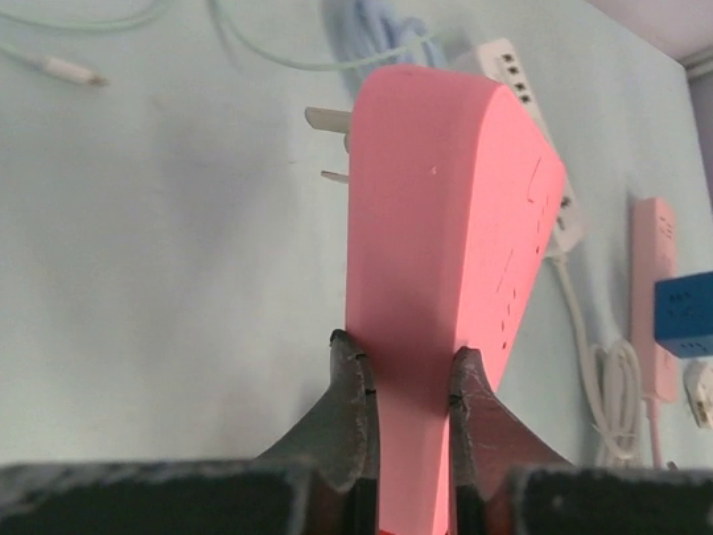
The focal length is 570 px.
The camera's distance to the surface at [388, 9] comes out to 34.4 centimetres.
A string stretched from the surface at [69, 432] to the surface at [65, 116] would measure 12.2 centimetres.
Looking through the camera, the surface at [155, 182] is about 25.8 centimetres away.
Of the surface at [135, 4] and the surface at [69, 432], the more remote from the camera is the surface at [135, 4].
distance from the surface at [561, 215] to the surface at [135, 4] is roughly 29.5 centimetres
